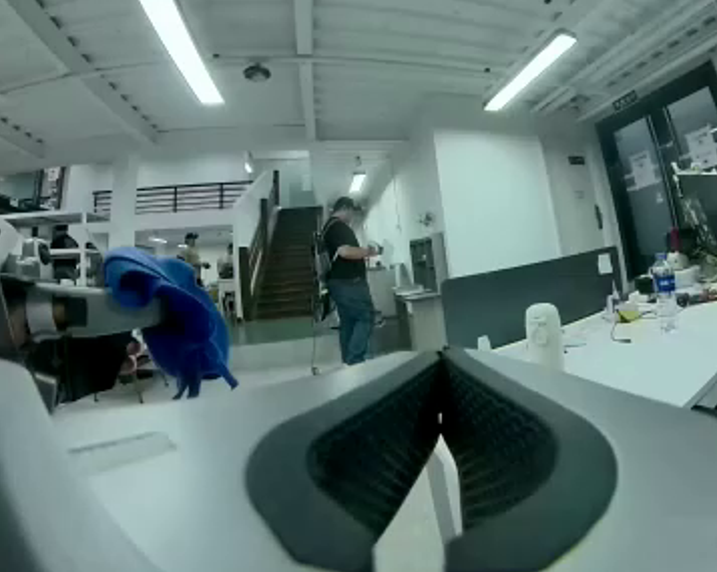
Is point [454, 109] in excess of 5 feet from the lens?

Yes

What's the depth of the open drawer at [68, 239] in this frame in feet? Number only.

No open drawer in this image

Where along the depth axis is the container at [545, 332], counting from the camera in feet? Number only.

1.6

